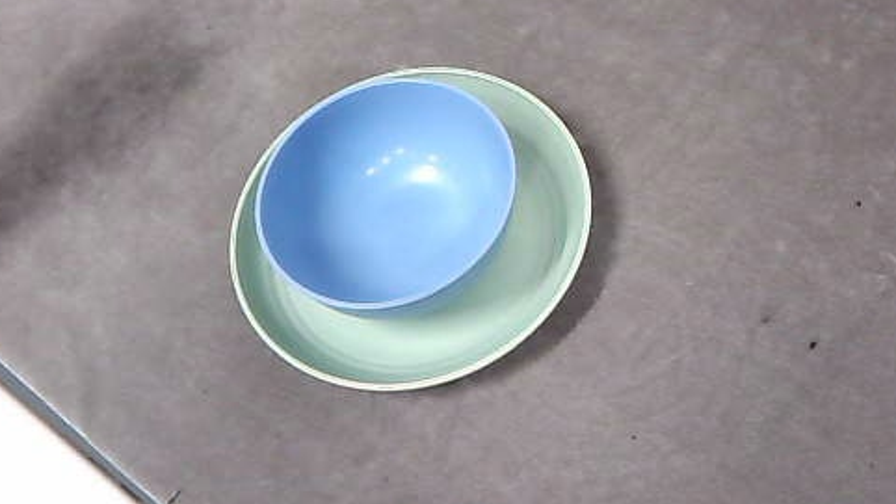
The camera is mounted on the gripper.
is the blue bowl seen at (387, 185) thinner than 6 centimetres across no
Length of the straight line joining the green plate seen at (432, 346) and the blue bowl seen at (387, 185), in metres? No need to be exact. 0.10 metres
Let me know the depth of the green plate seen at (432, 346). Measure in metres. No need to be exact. 0.43 metres
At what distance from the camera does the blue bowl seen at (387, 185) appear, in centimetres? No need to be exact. 47 centimetres
